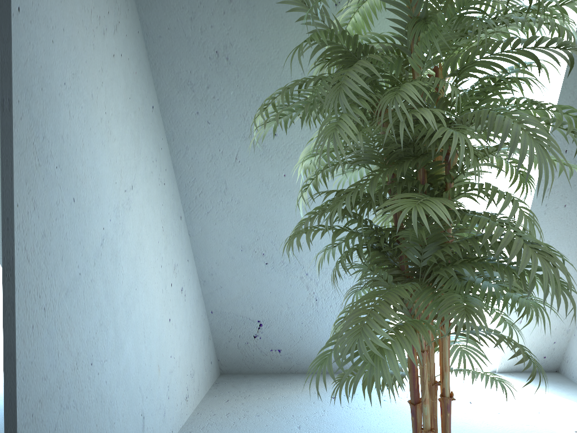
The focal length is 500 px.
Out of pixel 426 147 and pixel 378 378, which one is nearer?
pixel 378 378

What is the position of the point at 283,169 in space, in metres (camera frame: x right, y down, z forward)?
(-0.03, -0.23, 2.46)

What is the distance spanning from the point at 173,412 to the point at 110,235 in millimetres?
1079

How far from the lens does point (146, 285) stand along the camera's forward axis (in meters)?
2.07

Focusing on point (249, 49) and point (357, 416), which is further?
point (357, 416)

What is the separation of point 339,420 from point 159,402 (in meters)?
0.92

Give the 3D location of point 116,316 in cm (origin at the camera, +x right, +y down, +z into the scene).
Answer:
(-61, 35, 177)

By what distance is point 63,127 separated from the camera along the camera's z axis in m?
1.44

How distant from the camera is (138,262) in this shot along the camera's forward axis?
1.99m

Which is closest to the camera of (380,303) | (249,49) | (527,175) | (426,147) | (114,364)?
(527,175)

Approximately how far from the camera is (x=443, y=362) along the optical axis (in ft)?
4.75

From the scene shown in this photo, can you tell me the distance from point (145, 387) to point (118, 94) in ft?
3.80

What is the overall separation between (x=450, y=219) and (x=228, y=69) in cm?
141

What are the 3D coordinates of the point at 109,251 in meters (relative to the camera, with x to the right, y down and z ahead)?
(-0.62, 0.12, 1.72)

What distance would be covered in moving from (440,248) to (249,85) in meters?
1.23

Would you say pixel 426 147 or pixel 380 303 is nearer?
pixel 380 303

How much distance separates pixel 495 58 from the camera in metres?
1.38

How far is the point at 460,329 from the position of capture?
1097 millimetres

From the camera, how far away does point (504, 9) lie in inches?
58.8

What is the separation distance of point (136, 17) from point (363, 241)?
137 cm

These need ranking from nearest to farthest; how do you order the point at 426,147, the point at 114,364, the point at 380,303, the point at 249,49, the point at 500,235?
the point at 500,235 < the point at 380,303 < the point at 426,147 < the point at 114,364 < the point at 249,49

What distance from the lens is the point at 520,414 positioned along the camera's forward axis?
2544 millimetres

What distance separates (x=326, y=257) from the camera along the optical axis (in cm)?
278
